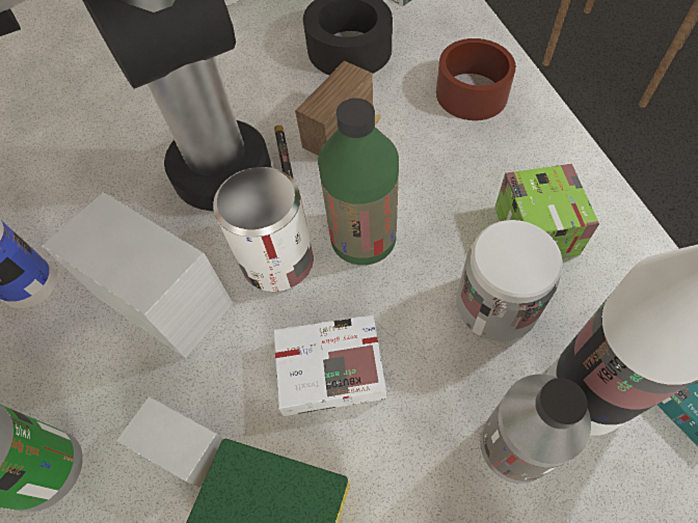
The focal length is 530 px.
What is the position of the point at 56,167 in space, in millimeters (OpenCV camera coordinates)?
(-332, -108, 638)

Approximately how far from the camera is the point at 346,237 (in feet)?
1.671

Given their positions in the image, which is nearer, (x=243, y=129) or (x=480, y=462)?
(x=480, y=462)

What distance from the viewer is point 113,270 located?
0.448 metres

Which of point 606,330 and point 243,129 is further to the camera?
point 243,129

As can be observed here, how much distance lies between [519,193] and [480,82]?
0.233 m

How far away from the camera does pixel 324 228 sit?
1.887 feet

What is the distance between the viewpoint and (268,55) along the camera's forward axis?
2.356ft

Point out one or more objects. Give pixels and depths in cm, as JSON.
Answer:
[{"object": "box", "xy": [142, 272], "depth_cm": 44.5}, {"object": "jar", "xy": [508, 279], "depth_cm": 42.5}, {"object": "block", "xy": [326, 102], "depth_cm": 58.5}]

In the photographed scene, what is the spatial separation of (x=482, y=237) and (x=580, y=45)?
6.274 feet

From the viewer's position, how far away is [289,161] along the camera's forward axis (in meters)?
0.616

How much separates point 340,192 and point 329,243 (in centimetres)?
12.3

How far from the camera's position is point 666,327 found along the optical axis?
287mm

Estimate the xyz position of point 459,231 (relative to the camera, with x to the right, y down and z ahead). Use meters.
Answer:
(0.119, -0.032, 0.563)

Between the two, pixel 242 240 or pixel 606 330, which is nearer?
pixel 606 330

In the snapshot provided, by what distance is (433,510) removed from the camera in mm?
431

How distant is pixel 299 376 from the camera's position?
1.530ft

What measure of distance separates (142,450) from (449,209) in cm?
37.1
